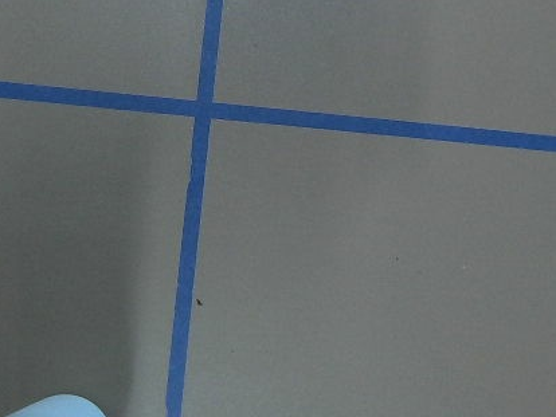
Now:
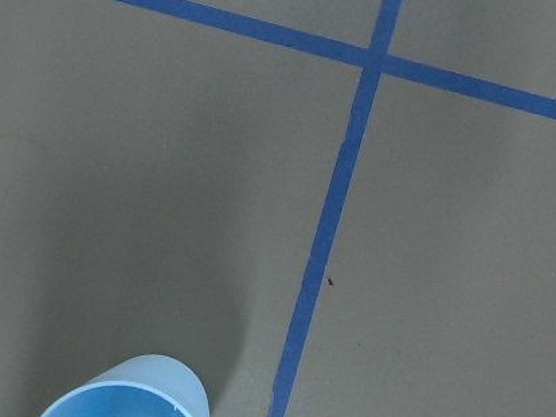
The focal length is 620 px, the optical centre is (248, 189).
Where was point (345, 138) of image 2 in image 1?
[190, 178]
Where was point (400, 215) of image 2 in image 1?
[248, 234]
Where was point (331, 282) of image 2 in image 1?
[199, 302]
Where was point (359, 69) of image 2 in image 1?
[191, 118]
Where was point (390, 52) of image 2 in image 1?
[214, 100]
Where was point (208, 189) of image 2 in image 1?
[81, 242]
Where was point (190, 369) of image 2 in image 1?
[89, 401]
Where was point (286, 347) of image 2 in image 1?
[171, 366]
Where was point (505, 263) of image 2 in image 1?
[342, 259]
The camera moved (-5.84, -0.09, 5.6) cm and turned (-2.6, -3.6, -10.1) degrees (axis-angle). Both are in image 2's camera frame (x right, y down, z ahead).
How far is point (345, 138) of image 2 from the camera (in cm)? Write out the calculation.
Same point in image 1: (190, 178)
Lens distortion: small
Corrected for the turn = (190, 178) rotated by (2.6, 3.6, 10.1) degrees = (234, 143)
Shift in x = 234 − 345 = -111 px
Pixels from centre = 234 − 248 = -14 px
Depth = (focal length × move right − pixels from centre × move ahead) ÷ shift = (620 × (-5.84) − (-14) × 5.6) ÷ (-111) = (-3620.8 − (-78.4)) ÷ (-111) = -3542.4 ÷ (-111) = 31.9 cm
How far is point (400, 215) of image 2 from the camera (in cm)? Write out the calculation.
Same point in image 1: (248, 234)
Lens distortion: small
Corrected for the turn = (248, 234) rotated by (2.6, 3.6, 10.1) degrees = (281, 209)
Shift in x = 281 − 400 = -119 px
Pixels from centre = 281 − 248 = 33 px
Depth = (focal length × move right − pixels from centre × move ahead) ÷ shift = (620 × (-5.84) − 33 × 5.6) ÷ (-119) = (-3620.8 − 184.8) ÷ (-119) = -3805.6 ÷ (-119) = 32.0 cm
